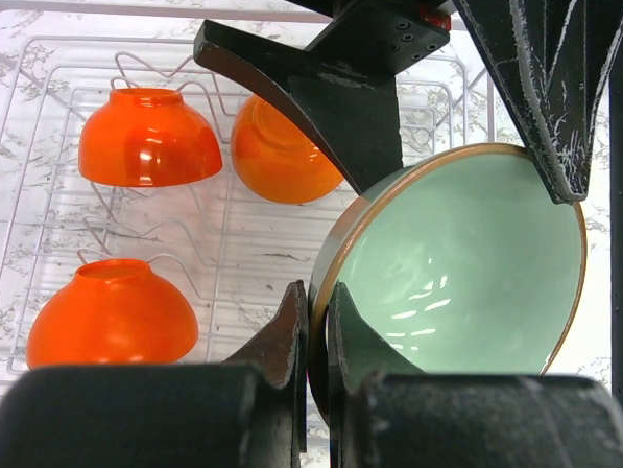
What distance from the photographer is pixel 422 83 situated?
0.420 m

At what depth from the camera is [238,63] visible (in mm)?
174

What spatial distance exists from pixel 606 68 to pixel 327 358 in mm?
121

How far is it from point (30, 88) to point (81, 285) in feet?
0.968

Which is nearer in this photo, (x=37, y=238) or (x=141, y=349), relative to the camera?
(x=141, y=349)

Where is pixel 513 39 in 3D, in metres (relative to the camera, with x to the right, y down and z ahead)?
(0.053, -0.051, 0.105)

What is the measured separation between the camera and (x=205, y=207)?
1.320 feet

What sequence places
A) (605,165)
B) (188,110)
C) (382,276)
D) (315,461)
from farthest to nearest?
(605,165) → (188,110) → (382,276) → (315,461)

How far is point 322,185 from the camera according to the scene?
0.355m

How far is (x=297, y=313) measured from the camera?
109 mm

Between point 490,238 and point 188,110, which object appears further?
point 188,110

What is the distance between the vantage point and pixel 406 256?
0.532 ft

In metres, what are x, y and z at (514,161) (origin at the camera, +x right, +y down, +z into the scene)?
(0.068, -0.024, 0.134)

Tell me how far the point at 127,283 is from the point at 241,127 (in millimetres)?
159

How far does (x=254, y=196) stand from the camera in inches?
15.84

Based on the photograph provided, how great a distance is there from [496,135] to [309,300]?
0.360 meters

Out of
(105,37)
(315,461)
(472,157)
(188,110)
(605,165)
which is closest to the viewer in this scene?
(315,461)

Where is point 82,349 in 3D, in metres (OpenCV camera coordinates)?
(-0.141, 0.072, 0.255)

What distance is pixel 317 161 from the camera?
0.337m

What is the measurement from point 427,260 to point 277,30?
0.372m

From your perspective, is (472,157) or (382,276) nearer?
(472,157)

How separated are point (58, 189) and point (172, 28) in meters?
0.210

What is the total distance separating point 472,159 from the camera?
5.22 inches
